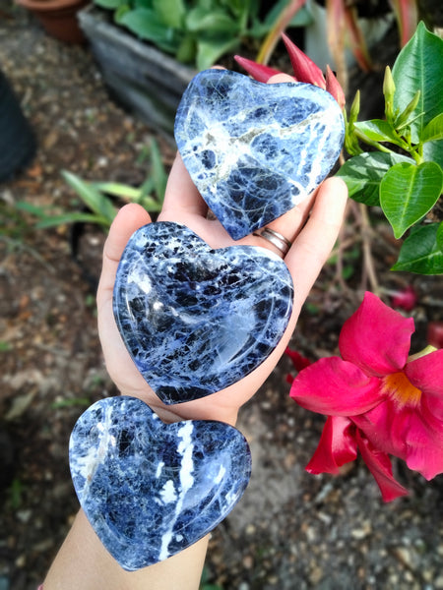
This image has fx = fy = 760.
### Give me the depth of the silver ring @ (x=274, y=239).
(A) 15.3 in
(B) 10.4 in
(A)

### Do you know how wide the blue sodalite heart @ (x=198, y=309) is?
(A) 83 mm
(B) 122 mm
(A)

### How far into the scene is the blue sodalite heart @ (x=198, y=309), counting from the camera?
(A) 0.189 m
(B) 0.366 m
(B)

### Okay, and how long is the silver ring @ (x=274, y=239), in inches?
0.7 in

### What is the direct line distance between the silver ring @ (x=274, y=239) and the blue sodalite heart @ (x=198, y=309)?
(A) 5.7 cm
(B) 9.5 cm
(A)

